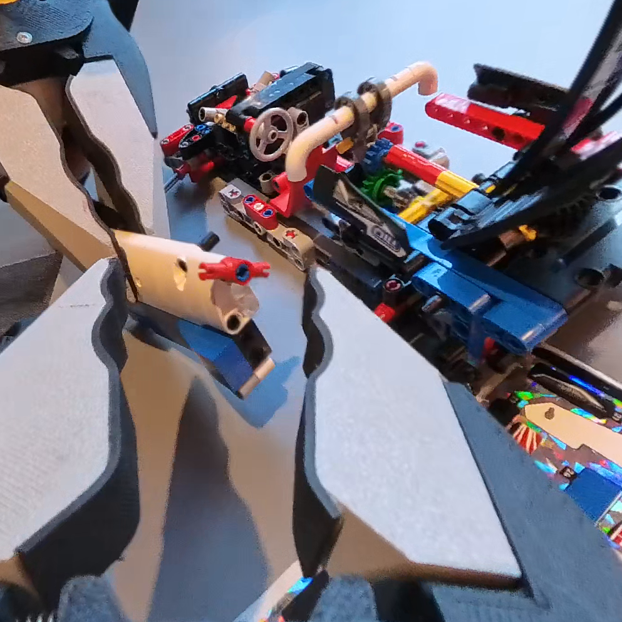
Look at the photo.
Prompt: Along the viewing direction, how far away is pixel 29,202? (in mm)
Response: Roughly 171 millimetres from the viewpoint.

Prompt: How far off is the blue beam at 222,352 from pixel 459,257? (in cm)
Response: Looks like 8 centimetres.

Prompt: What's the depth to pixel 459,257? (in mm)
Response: 167 millimetres from the camera.

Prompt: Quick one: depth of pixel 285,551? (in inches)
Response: Maybe 6 inches.

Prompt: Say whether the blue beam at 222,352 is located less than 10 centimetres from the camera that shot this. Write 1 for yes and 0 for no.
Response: 0

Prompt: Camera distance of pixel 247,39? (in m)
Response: Looks like 0.43 metres.

